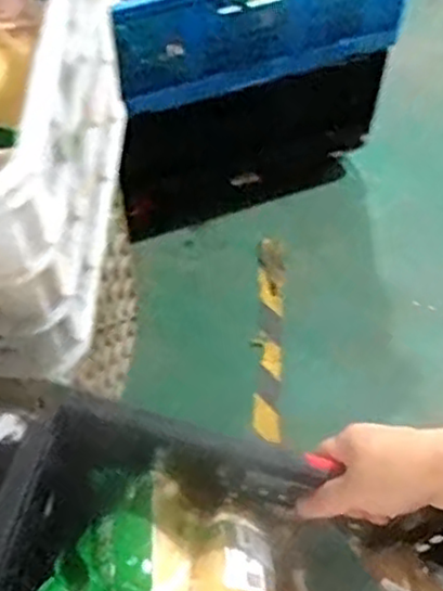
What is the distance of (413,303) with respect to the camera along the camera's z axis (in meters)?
1.582

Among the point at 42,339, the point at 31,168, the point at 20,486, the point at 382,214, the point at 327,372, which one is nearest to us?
the point at 20,486

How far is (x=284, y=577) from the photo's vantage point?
0.582 metres

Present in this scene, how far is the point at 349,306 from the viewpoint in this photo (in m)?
1.570

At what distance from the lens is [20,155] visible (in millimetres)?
639

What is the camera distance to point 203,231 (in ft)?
5.452

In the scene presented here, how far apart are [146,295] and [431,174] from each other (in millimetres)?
695

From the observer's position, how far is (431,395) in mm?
1484

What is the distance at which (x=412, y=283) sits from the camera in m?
1.608

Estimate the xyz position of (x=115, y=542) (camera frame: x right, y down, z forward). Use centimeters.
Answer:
(-7.4, 17.4, 54.4)

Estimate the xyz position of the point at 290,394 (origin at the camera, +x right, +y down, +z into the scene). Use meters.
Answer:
(0.133, 0.189, 1.473)

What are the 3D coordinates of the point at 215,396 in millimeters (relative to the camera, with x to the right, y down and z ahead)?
(-12, 203, 1550)

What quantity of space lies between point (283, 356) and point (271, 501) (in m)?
0.924

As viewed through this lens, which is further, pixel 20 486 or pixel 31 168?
pixel 31 168

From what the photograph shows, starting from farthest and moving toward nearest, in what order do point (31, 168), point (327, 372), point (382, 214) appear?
1. point (382, 214)
2. point (327, 372)
3. point (31, 168)

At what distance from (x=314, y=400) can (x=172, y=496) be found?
912mm

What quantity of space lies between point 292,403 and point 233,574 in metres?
0.928

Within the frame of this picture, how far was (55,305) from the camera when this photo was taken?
2.485 ft

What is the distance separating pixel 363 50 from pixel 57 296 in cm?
95.5

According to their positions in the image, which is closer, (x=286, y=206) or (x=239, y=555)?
(x=239, y=555)

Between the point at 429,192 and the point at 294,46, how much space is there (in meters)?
0.503

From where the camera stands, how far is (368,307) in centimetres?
157.1
